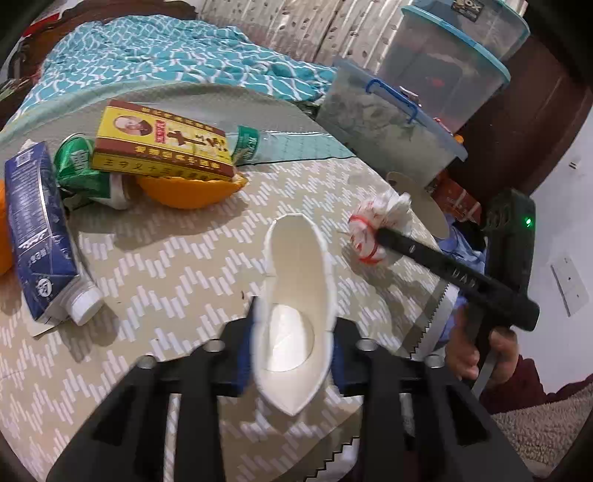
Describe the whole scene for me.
A black gripper reaches over a patterned cloth-covered surface in what looks like a bedroom, with a pale object between its fingers. Several packages and other small items lie on the cloth, and a bed and stacked storage tubs are behind it. A person's hand is visible on the right, holding a black device.
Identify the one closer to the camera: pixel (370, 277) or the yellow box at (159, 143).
yellow box at (159, 143)
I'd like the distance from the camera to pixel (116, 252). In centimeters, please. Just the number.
14.5
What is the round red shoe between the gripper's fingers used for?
The object between the fingers is white and elongated with pointed ends, not round and red.
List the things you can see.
White elongated dish-like object, blue carton, yellow and red box, green can, orange objects, red and white wrapped item, plastic tubs, bed, black gripper, hand
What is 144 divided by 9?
16
